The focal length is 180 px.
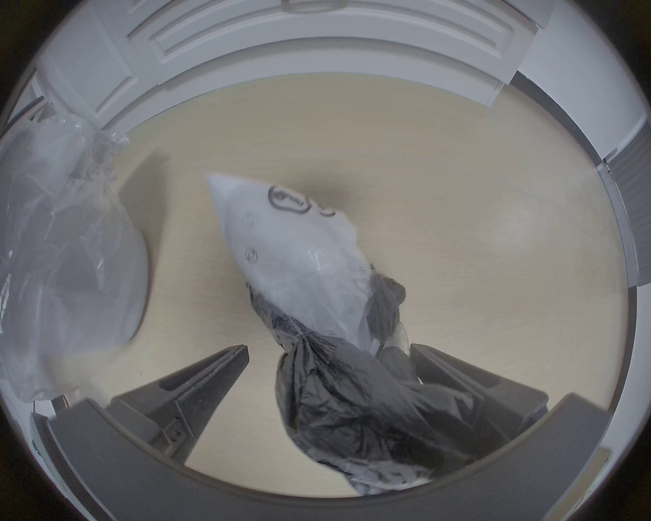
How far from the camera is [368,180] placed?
0.181 m

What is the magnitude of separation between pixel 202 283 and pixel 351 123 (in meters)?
0.275

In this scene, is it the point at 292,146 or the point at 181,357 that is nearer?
the point at 181,357

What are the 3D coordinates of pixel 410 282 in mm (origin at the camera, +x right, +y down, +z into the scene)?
(79, 19, 154)

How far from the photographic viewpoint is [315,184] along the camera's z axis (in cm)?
18.2

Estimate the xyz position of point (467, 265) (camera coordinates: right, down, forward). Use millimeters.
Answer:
(151, 4, 155)

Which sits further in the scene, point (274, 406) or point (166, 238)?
point (166, 238)

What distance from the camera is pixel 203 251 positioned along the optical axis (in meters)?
0.170

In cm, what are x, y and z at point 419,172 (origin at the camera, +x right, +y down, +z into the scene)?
(11.3, -10.7, 18.2)

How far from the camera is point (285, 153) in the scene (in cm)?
19.6

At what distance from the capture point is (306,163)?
7.47 inches

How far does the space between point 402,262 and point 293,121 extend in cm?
24.0

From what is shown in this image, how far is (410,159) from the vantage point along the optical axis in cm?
18.8

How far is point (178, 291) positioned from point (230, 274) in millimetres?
74

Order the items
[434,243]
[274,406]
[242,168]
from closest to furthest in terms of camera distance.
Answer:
[274,406], [434,243], [242,168]

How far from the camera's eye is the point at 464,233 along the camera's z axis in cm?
16.3

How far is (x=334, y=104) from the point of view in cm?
21.9

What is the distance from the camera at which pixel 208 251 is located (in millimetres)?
170

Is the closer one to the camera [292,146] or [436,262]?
[436,262]

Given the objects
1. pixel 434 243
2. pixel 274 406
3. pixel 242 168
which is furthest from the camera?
pixel 242 168

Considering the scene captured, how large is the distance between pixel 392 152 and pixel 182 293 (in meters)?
0.299

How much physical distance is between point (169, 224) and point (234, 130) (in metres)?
0.172

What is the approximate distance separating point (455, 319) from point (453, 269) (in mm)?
50
